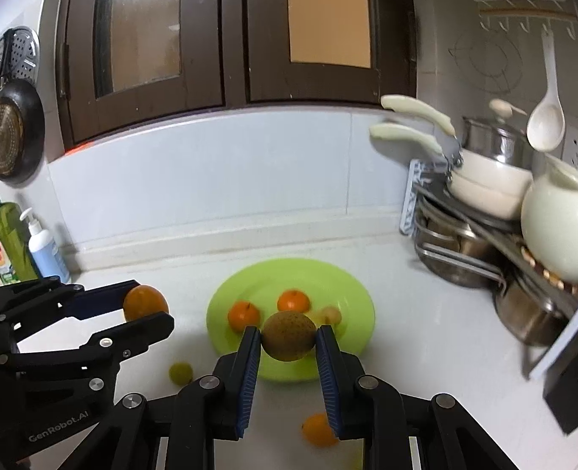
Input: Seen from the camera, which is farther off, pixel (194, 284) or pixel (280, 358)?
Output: Pixel (194, 284)
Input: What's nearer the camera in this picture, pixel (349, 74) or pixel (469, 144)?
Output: Pixel (469, 144)
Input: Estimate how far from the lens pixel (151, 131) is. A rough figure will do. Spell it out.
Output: Thirty-seven centimetres
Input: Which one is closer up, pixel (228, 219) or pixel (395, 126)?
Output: Pixel (395, 126)
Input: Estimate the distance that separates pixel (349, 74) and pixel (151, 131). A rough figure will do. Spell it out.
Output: Thirty-eight centimetres
